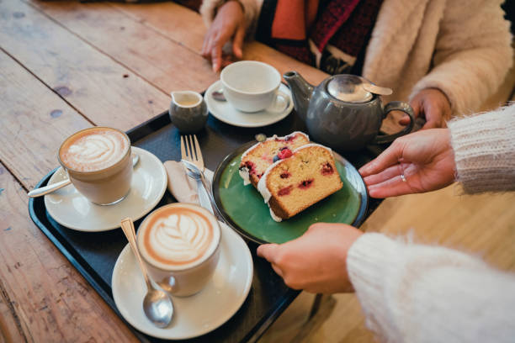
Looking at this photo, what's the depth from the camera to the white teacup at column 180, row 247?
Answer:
It's roughly 36.5 centimeters from the lens.
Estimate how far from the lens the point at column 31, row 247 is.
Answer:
About 42.7 centimeters from the camera.
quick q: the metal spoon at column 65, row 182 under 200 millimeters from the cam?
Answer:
no
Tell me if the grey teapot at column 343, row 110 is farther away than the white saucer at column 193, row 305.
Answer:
yes
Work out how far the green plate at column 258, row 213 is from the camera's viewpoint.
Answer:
The green plate at column 258, row 213 sits about 47.1 centimeters away.
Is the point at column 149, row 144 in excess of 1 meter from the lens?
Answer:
no
